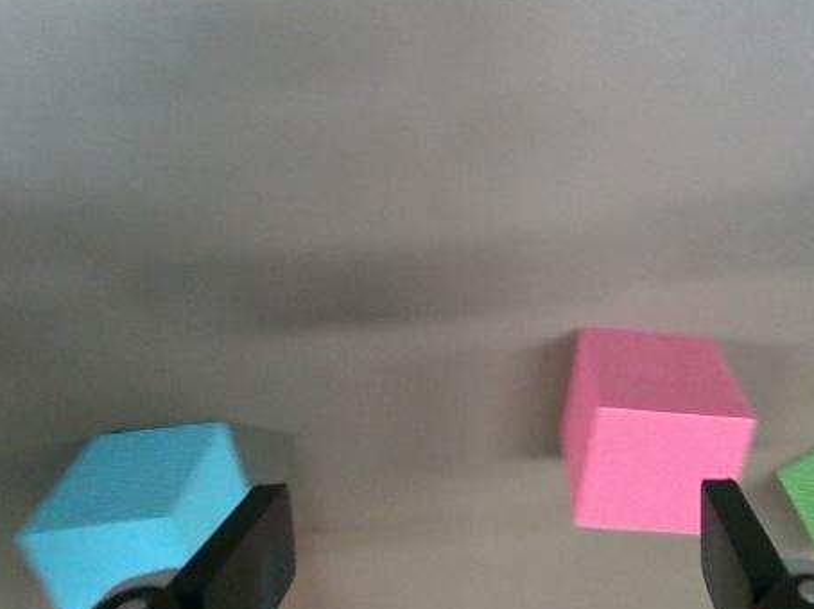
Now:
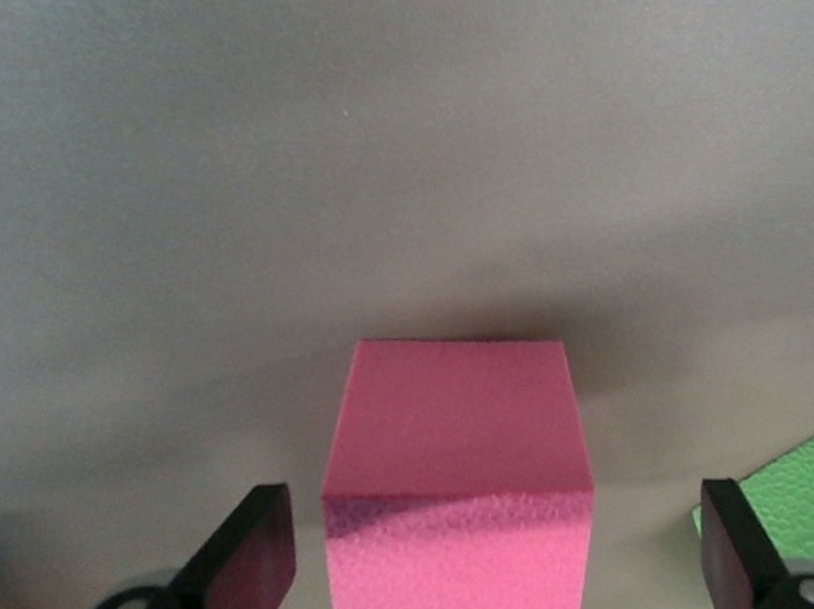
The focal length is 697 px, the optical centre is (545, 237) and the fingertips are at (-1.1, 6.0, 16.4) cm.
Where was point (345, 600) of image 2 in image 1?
[592, 479]
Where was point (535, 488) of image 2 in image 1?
[718, 413]
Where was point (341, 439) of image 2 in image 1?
[592, 378]
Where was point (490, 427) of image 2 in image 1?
[682, 380]
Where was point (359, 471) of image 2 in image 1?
[610, 393]
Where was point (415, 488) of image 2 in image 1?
[647, 405]
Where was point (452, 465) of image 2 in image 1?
[665, 397]
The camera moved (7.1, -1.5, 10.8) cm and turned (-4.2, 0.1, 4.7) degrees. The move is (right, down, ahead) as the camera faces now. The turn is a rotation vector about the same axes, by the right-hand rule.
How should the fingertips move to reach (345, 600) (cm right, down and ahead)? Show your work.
In image 1: (592, 479)
Lens distortion: small
With the camera's turn undone = (592, 479) rotated by (4.2, -0.1, -4.7) degrees = (607, 419)
Parallax in x = 607 - 345 = 262 px
Pixels from centre = 607 - 545 = 62 px
Depth = (focal length * move right - pixels from centre * move ahead) / parallax = (697 * 7.1 - 62 * 10.8) / 262 = (4948.7 - 669.6) / 262 = 4279.1 / 262 = 16.3 cm
Right of the camera ≈ -4.8 cm
Down from the camera ≈ 8.6 cm
Offset = (right, down, depth) - fingertips = (-4.8, 8.6, 16.3) - (-1.1, 6.0, 16.4) = (-3.7, 2.6, -0.1) cm
Would the fingertips close on that exact spot? no
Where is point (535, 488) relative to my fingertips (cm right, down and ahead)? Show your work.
In image 1: (718, 413)
Lens distortion: small
With the camera's turn undone = (718, 413) rotated by (4.2, -0.1, -4.7) degrees = (726, 345)
Parallax in x = 726 - 535 = 191 px
Pixels from centre = 726 - 545 = 181 px
Depth = (focal length * move right - pixels from centre * move ahead) / parallax = (697 * 7.1 - 181 * 10.8) / 191 = (4948.7 - 1954.8) / 191 = 2993.9 / 191 = 15.7 cm
Right of the camera = (x - centre x) * depth / focal length = (535 - 545) * 15.7 / 697 = -0.2 cm
Down from the camera = (y - centre y) * depth / focal length = (488 - 237) * 15.7 / 697 = 5.7 cm
Offset = (right, down, depth) - fingertips = (-0.2, 5.7, 15.7) - (-1.1, 6.0, 16.4) = (0.9, -0.3, -0.7) cm
Would the fingertips close on that exact spot? yes
